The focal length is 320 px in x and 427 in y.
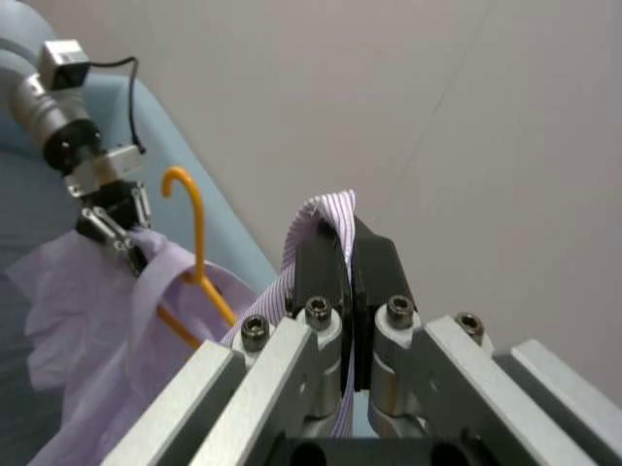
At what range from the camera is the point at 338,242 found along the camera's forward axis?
0.123m

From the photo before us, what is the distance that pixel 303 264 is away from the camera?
0.372 feet

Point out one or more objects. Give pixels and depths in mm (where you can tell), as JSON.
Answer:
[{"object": "hanger hook", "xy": [199, 228]}, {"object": "shirt", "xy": [340, 211], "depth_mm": 127}]
